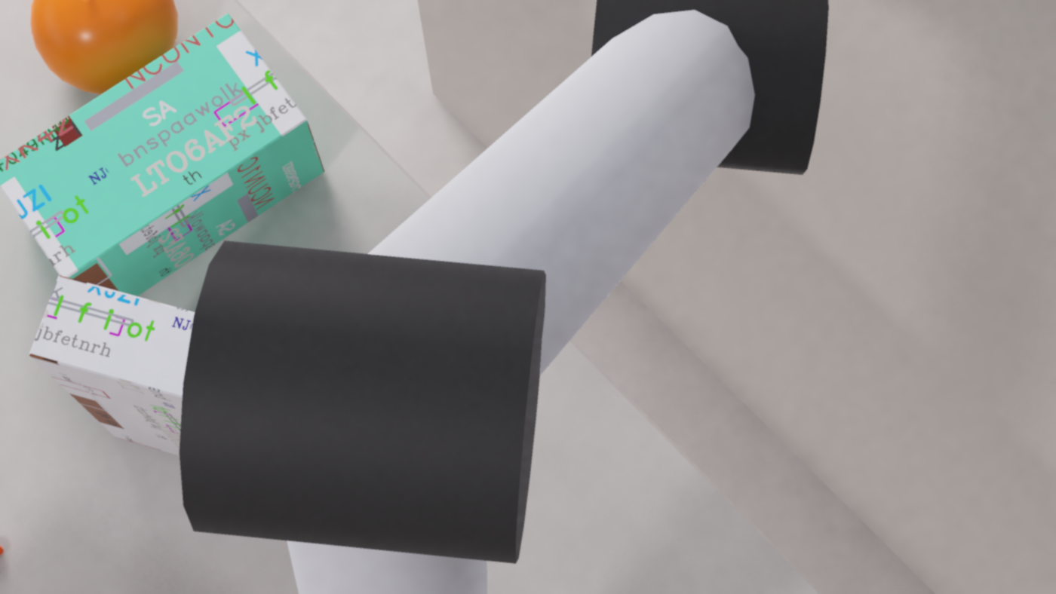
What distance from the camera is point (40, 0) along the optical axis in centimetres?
95.6

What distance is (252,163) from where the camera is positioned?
92.4 cm

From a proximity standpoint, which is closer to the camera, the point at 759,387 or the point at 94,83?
the point at 94,83

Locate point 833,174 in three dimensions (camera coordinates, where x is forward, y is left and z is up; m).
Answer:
(1.138, -0.187, 0.075)

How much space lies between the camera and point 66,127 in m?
0.921

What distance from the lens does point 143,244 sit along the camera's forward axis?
3.026 ft

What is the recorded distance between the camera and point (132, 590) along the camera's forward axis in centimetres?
92.8

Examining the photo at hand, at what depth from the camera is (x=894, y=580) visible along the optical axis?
1.655 m

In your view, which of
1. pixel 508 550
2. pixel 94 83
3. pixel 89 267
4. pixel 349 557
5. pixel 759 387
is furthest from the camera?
pixel 759 387

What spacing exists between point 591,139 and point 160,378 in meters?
0.306

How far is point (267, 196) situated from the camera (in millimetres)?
969

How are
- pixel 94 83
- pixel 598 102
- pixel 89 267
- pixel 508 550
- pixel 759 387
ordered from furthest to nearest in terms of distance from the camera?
pixel 759 387 → pixel 94 83 → pixel 89 267 → pixel 598 102 → pixel 508 550

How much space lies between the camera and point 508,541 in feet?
1.464

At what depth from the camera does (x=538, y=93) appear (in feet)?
4.969

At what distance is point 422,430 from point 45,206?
0.526 m

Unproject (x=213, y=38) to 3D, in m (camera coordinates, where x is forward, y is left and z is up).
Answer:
(0.934, 0.158, 0.129)

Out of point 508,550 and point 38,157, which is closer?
point 508,550

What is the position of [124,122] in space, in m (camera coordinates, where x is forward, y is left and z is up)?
(0.921, 0.200, 0.086)

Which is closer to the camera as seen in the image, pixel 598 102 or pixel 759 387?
pixel 598 102

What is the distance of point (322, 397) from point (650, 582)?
517 mm

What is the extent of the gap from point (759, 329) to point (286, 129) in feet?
2.180

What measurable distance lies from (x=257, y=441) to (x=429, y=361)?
0.146 feet

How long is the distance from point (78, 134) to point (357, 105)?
88.3 centimetres
